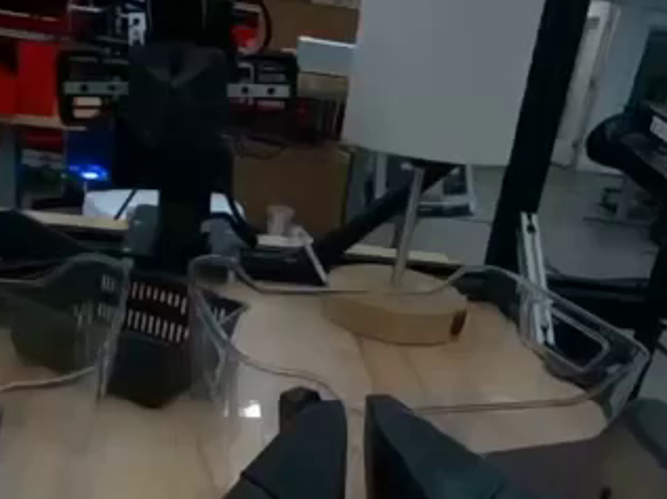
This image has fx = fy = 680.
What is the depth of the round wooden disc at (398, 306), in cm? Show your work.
Real span ≈ 11.7 cm
Edge pixels: (347, 295), (464, 321)
Span in pixels = √((464 − 347)² + (321 − 295)²) = 120 px
Distance from the camera = focal length × real span ÷ span in pixels = 680 × 11.7 ÷ 120 = 66.3 cm
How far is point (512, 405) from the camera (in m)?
0.550
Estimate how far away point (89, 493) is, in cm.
37.3
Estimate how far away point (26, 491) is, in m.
0.368
